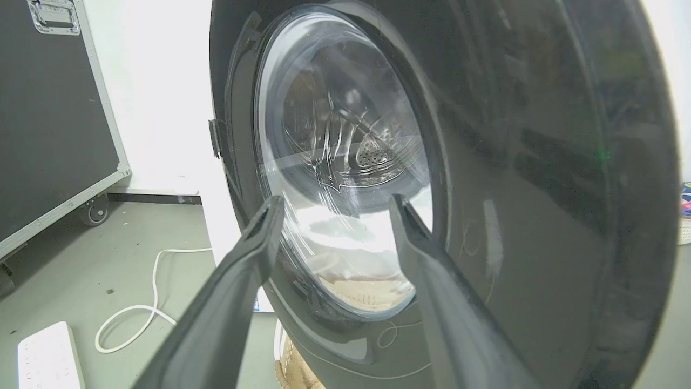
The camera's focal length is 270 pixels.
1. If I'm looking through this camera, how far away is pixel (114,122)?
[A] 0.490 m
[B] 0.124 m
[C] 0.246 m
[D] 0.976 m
D
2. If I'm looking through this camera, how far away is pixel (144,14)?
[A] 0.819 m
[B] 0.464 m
A
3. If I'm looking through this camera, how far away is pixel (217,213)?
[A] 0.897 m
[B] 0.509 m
B
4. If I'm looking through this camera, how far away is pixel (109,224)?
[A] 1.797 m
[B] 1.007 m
B
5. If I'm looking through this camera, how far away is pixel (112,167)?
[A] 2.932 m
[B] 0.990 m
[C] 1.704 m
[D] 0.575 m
B
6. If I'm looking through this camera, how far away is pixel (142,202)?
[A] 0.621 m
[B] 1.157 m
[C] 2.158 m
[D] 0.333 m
B
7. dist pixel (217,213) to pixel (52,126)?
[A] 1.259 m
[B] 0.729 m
B
